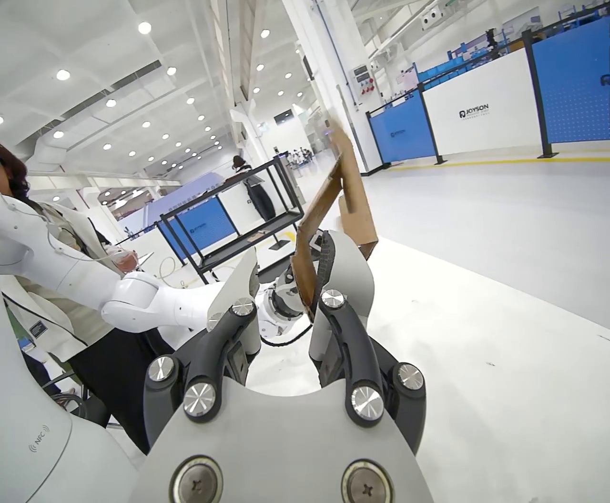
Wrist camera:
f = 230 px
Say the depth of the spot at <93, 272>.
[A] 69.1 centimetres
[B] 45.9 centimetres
B
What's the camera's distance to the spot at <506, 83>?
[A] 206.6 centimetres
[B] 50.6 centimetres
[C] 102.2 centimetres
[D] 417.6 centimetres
A
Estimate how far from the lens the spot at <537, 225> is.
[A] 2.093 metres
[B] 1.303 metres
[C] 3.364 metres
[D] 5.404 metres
B
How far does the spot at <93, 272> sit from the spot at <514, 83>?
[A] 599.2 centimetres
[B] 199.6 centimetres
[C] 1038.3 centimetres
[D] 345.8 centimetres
D
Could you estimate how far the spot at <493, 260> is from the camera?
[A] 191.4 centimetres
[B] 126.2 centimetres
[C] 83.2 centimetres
B
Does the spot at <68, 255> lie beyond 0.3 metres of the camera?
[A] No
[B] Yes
B
